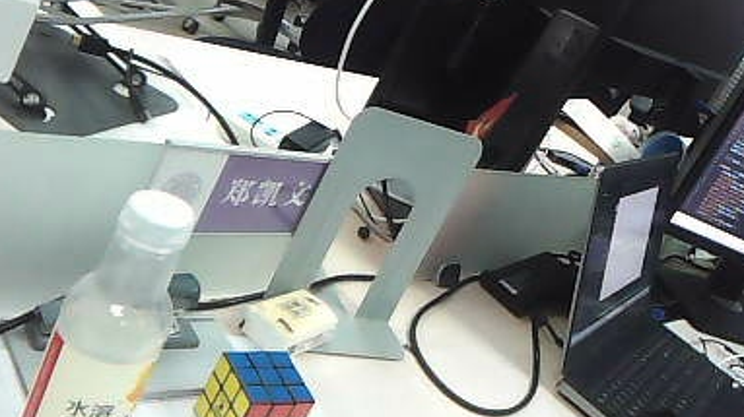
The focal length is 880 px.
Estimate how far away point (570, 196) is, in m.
1.202
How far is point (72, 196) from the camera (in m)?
0.649
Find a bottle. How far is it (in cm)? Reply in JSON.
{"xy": [98, 353], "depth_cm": 52.5}
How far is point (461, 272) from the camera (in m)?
1.140
